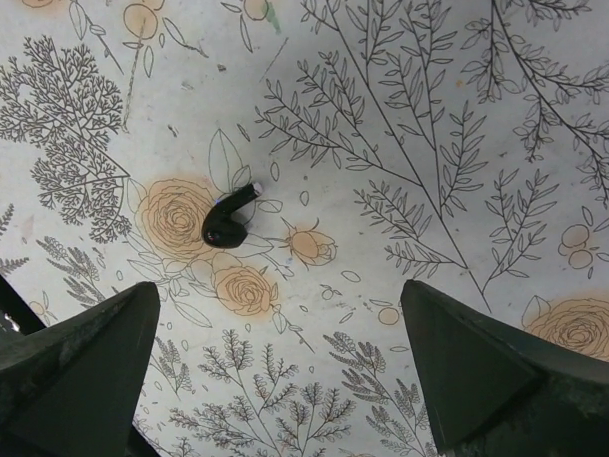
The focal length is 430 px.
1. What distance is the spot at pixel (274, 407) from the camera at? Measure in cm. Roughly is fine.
about 22 cm
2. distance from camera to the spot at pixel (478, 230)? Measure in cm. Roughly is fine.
about 17 cm
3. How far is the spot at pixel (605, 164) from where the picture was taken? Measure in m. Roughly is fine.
about 0.15 m
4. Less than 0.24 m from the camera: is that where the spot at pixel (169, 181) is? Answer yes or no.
yes
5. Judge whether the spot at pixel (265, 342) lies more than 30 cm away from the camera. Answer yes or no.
no
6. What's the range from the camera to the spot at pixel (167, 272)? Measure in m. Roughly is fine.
about 0.20 m
